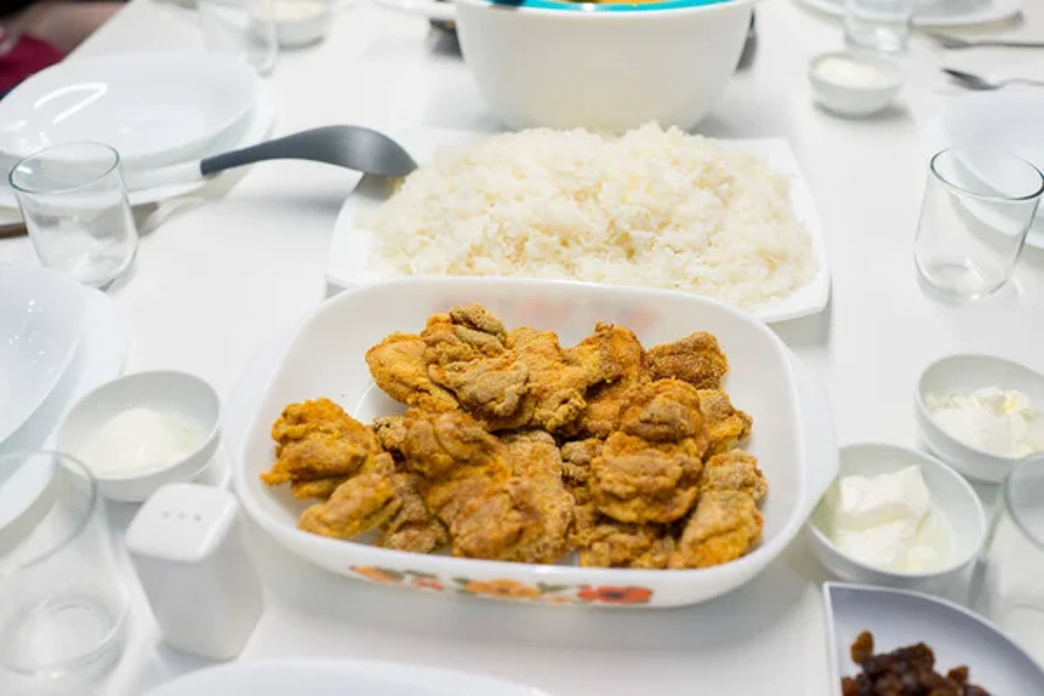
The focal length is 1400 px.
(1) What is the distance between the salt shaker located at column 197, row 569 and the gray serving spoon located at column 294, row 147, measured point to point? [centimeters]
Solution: 46.9
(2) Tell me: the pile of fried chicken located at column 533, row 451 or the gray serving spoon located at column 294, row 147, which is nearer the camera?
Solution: pile of fried chicken
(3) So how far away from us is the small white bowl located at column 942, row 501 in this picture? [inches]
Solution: 29.5
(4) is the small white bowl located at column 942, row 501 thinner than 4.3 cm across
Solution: No
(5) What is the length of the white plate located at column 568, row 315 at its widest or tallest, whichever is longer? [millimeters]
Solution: 330
